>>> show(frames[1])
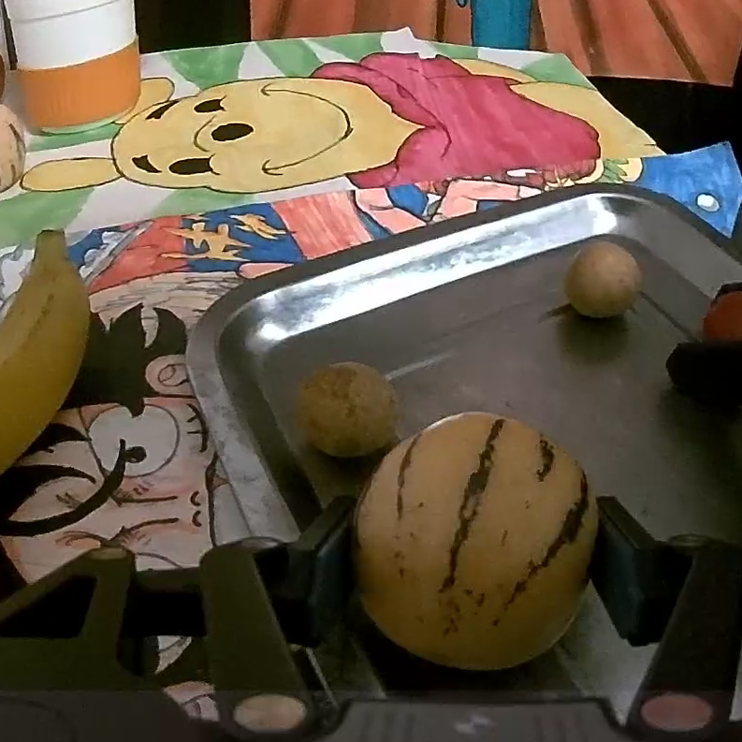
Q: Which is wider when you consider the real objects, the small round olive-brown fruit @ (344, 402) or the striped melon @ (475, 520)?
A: the striped melon
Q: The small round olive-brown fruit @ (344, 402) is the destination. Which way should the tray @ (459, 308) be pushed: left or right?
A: left
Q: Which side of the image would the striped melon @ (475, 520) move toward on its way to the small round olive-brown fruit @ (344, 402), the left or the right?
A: left
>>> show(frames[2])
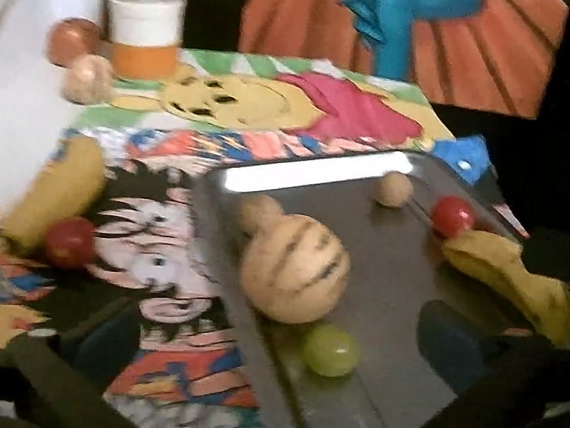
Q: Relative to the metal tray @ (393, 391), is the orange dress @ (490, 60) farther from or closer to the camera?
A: farther
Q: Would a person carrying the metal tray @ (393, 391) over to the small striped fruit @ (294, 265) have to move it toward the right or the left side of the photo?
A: left
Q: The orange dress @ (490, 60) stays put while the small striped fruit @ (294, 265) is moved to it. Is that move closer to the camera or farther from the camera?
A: farther
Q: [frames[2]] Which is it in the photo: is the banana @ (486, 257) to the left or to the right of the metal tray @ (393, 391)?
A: right
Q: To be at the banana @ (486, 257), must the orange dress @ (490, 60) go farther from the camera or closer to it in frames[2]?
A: closer
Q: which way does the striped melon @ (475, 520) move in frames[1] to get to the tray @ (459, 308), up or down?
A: up
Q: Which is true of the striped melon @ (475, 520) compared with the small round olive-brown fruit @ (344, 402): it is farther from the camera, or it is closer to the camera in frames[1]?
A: closer
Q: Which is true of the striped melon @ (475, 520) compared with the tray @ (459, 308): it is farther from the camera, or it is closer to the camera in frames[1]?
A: closer
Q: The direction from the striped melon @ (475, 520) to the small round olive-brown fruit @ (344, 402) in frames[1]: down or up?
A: up
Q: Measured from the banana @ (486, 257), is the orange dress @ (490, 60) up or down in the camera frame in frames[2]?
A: up
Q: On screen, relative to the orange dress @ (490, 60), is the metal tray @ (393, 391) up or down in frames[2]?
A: down
